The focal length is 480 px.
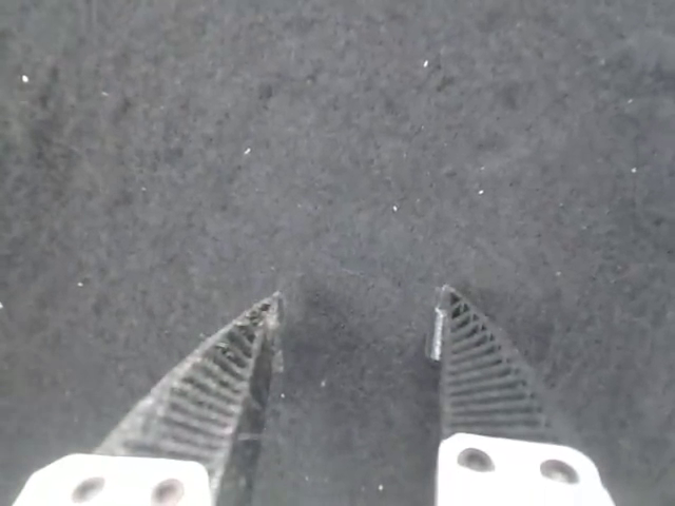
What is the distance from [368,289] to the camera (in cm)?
13.1

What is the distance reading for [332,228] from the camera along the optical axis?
0.130m

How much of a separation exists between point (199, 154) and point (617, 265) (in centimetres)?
11.9

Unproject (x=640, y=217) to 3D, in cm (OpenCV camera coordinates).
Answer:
(8.6, -0.8, 13.4)

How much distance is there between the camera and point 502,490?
0.070 m

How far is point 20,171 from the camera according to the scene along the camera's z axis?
126 millimetres

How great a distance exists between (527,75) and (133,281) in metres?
0.120

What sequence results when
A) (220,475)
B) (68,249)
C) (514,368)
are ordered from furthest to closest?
1. (68,249)
2. (514,368)
3. (220,475)

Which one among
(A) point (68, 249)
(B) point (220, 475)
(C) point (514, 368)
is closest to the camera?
(B) point (220, 475)

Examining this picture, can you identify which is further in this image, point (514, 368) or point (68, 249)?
point (68, 249)

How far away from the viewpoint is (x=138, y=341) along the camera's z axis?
12.9 centimetres

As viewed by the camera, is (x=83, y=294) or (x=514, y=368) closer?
(x=514, y=368)

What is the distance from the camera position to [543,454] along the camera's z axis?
0.247 feet

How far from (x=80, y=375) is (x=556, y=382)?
0.130 meters

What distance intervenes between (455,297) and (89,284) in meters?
0.096

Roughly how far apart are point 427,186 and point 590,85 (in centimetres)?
5.2

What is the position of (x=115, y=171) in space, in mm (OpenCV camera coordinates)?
(-57, -20, 127)

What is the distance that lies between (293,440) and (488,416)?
6.3 cm

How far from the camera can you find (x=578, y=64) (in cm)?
13.2

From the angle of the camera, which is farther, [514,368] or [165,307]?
[165,307]

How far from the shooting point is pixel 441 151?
131 mm

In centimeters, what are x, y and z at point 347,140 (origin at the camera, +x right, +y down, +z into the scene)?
(0.4, -2.9, 13.0)

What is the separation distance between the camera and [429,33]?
0.425ft
